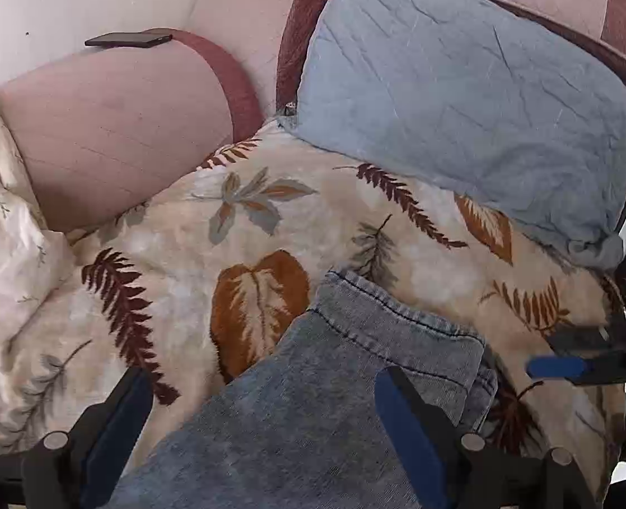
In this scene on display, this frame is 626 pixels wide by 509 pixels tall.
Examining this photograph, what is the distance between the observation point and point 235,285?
1.083 feet

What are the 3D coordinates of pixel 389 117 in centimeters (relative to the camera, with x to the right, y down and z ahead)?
(12.8, -22.0, 51.5)

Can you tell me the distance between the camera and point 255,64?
59.1 cm

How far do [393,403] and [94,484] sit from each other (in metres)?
0.09

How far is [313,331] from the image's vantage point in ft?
0.91

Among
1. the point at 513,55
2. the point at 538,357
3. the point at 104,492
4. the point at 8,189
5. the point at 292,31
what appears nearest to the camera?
the point at 104,492

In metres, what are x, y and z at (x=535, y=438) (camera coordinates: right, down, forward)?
(0.209, 0.157, 0.229)

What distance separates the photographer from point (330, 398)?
0.791 feet

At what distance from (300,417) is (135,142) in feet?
1.33

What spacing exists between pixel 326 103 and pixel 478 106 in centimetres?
25.1

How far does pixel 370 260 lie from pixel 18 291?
367 mm

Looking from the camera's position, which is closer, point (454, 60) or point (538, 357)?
point (538, 357)

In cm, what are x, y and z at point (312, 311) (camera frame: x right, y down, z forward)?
(0.0, 4.8, 29.0)

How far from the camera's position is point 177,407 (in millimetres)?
233

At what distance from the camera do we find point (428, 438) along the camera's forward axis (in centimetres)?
7.5

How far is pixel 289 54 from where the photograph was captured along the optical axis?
57.2 centimetres

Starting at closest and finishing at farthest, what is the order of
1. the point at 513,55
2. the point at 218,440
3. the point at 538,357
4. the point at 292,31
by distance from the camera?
the point at 218,440 < the point at 538,357 < the point at 513,55 < the point at 292,31

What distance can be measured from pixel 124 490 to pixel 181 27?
868mm

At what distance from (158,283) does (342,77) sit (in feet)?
1.43

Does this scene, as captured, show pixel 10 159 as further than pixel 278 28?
No

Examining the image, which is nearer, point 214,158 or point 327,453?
point 327,453

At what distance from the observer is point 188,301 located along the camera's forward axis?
0.31 meters

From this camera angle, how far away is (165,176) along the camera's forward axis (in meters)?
0.47
